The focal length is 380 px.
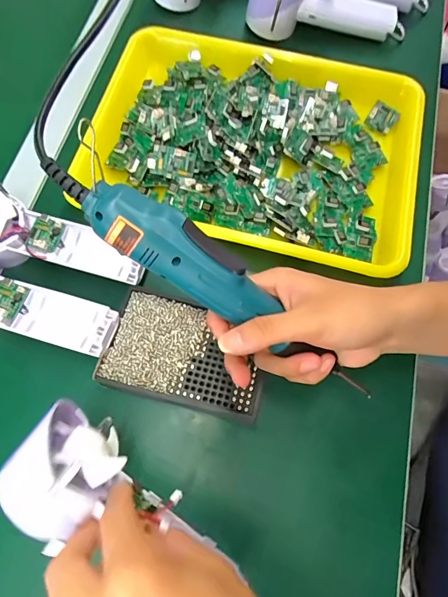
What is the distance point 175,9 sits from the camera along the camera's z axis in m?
0.490

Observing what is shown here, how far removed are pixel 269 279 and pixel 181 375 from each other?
115mm

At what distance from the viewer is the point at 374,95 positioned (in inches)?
17.51

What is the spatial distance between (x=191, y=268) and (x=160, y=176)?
18.5 centimetres

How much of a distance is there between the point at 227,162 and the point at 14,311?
0.245 metres

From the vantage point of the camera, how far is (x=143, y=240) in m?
0.232

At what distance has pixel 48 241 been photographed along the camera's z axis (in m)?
0.346

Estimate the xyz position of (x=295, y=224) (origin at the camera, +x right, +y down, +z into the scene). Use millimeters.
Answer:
(68, -70, 364)

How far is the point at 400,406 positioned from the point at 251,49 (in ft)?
1.318

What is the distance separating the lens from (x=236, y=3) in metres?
0.485

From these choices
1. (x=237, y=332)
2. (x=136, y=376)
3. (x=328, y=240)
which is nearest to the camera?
(x=237, y=332)

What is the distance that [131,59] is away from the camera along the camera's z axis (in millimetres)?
444

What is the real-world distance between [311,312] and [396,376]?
0.480ft

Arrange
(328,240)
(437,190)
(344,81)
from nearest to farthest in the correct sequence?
(328,240)
(344,81)
(437,190)

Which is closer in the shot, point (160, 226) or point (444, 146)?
point (160, 226)

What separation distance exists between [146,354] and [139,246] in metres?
0.117

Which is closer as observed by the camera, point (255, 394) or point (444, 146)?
point (255, 394)

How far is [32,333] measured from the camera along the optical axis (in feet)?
1.012

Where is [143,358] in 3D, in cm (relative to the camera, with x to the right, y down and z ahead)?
(-6.8, 5.1, 31.8)

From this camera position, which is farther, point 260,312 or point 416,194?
point 416,194

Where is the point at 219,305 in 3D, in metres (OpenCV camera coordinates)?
(-0.003, 0.005, 0.255)

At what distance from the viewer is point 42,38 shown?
977 millimetres

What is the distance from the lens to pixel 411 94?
16.74 inches
